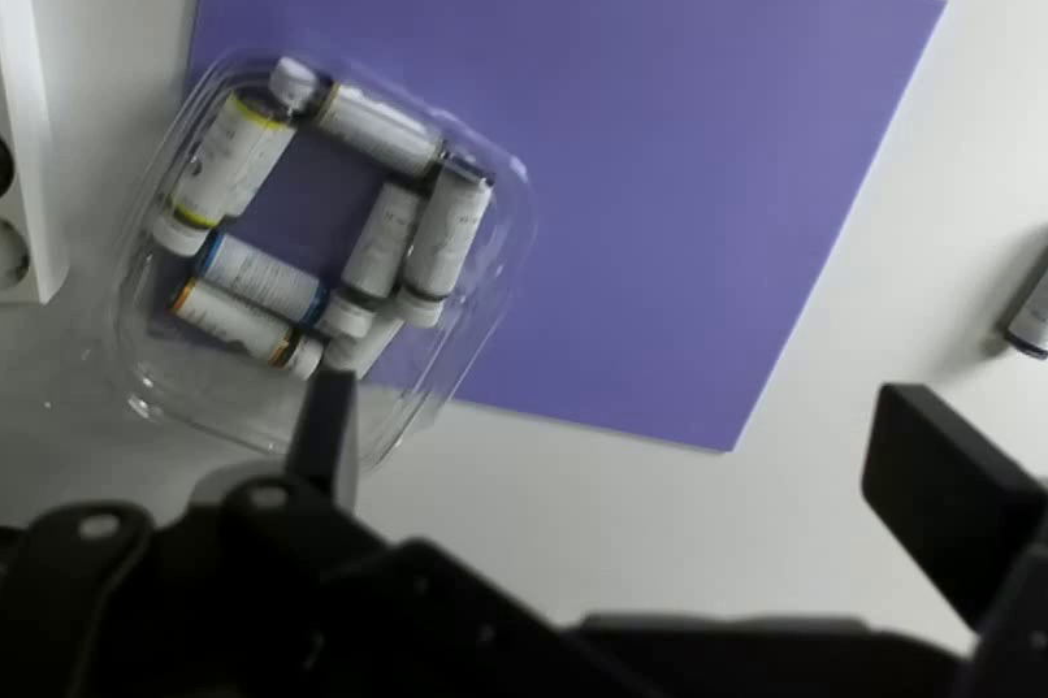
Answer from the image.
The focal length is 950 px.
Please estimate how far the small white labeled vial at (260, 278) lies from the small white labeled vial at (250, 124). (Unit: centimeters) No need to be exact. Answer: 8
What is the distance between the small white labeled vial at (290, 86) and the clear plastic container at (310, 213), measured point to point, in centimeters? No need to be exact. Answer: 7
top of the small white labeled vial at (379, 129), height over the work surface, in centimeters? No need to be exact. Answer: 3
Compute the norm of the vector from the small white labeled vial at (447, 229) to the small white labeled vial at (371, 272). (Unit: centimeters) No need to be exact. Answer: 4
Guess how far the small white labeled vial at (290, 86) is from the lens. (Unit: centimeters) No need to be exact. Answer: 41
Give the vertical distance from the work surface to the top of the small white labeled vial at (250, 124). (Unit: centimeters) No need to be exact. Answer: 5
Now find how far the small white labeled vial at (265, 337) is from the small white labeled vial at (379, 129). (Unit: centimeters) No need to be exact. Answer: 12
